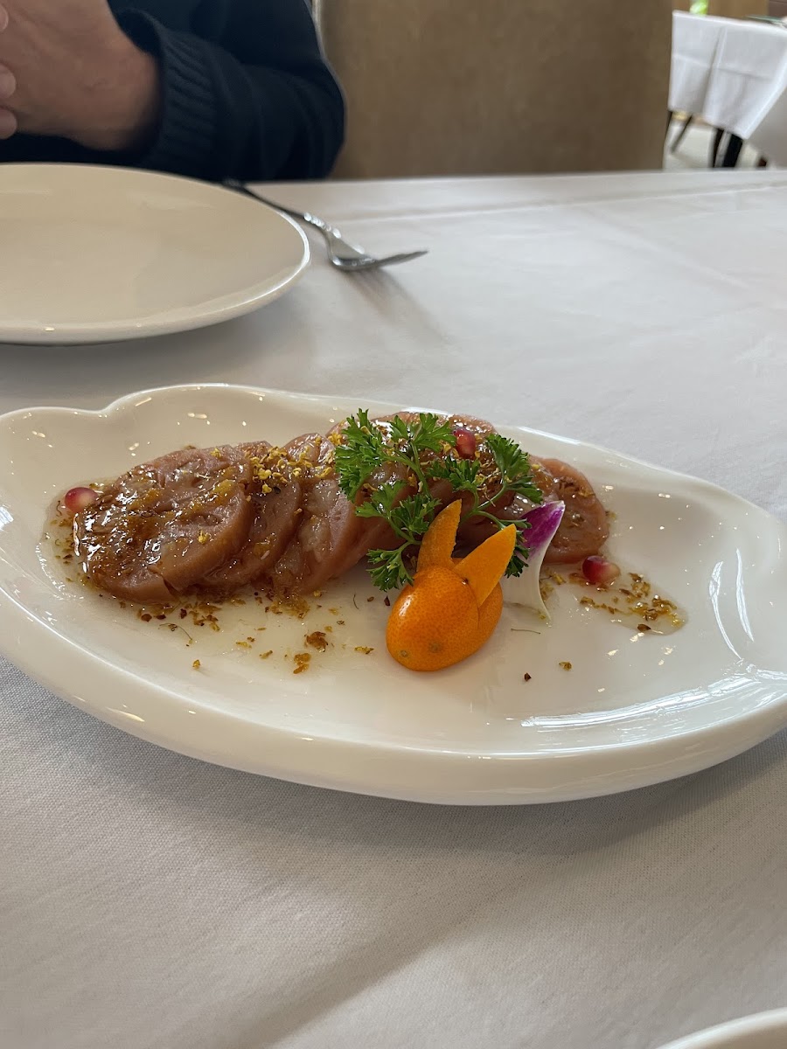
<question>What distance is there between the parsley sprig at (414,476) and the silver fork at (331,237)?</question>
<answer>Just about 30.2 centimetres.</answer>
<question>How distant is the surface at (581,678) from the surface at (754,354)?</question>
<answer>Close to 29.5 centimetres.</answer>
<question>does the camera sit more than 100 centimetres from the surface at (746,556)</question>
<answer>No</answer>
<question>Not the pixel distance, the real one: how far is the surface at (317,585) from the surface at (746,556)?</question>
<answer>Around 17.4 centimetres.</answer>
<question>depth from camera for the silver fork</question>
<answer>The depth is 80.6 centimetres.</answer>
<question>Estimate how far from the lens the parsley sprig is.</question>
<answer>I'd say 54.6 centimetres.</answer>
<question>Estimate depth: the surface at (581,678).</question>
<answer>Somewhere near 52.5 centimetres.</answer>
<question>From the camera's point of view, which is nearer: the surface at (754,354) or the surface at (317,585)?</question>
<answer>The surface at (317,585), I think.</answer>
